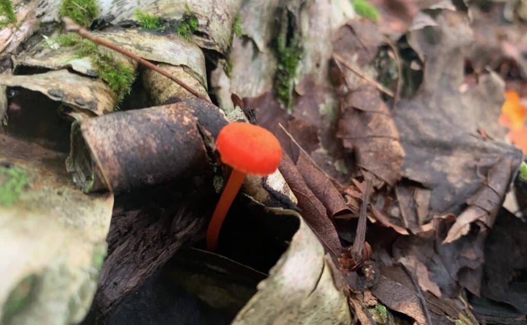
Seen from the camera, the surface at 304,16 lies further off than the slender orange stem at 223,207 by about 9.4 centimetres.
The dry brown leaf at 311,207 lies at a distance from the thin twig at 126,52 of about 7.4 centimetres.
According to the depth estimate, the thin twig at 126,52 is 14.6 centimetres from the camera.
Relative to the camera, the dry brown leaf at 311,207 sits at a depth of 16.8 centimetres.
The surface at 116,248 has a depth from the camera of 14.7 centimetres.
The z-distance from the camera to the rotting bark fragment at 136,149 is 13.7 centimetres.
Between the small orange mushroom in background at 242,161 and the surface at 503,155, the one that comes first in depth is the small orange mushroom in background at 242,161.
